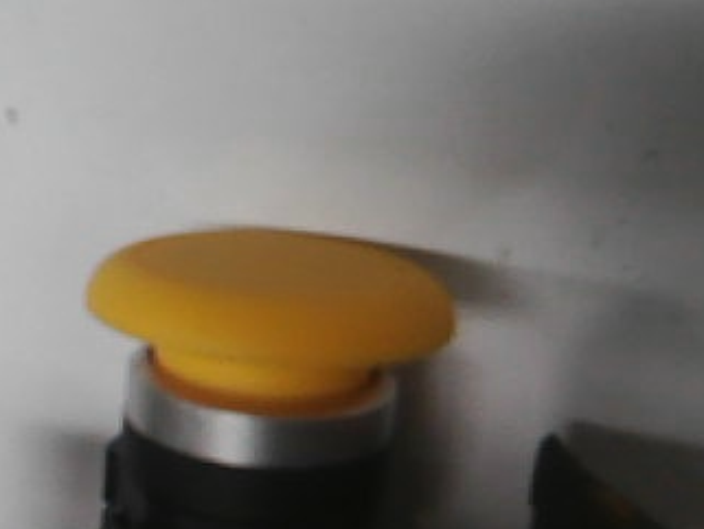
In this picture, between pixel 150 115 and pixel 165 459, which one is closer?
pixel 165 459

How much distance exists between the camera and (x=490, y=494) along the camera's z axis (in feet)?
0.42

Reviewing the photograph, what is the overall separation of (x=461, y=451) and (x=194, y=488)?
3.6cm

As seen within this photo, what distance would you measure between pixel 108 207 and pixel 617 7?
0.206ft

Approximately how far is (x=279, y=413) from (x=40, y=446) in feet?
0.15

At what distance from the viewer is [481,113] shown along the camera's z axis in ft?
0.40

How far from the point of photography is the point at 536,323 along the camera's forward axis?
12.5 centimetres

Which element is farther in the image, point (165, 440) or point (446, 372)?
point (446, 372)

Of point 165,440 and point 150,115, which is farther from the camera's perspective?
point 150,115

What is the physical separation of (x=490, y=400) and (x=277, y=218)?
0.03 metres

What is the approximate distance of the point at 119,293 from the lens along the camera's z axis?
0.11 m

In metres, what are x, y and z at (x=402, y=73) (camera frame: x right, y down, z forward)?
(0.006, -0.022, 0.124)

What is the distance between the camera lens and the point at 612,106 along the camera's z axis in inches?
4.75

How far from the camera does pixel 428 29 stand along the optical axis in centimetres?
12.3

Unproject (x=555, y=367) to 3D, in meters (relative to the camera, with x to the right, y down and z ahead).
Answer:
(0.023, 0.012, 0.126)

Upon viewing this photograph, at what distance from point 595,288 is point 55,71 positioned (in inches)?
2.73

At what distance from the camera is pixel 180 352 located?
0.353 ft

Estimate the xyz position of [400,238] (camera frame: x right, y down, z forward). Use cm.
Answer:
(0.5, -0.3, 12.7)

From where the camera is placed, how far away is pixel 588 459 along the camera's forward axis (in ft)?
0.41

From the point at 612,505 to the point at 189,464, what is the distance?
41mm

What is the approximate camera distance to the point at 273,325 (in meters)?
0.10
